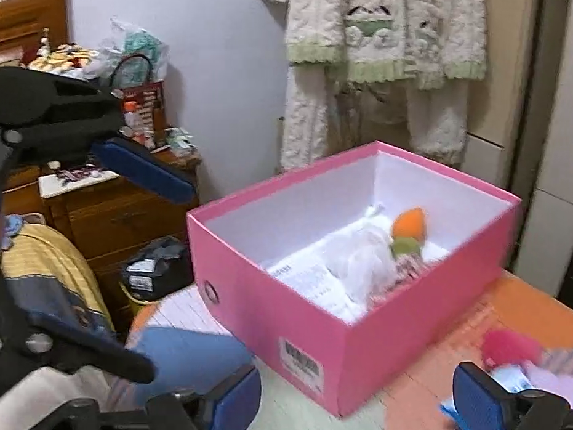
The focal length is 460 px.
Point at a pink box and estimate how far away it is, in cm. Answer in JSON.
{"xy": [333, 361], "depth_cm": 33.0}
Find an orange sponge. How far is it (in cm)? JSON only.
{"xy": [409, 225], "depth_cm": 56.3}
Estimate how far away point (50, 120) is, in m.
0.173
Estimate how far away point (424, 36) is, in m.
1.078
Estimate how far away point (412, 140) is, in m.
1.389
